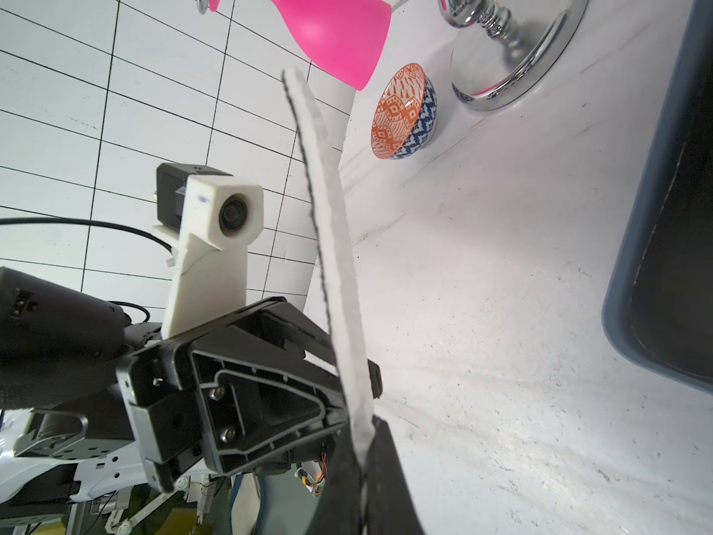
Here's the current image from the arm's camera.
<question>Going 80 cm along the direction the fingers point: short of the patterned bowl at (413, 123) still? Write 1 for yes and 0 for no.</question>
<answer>0</answer>
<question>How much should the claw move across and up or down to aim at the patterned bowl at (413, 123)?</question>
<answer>right 6 cm, up 7 cm</answer>
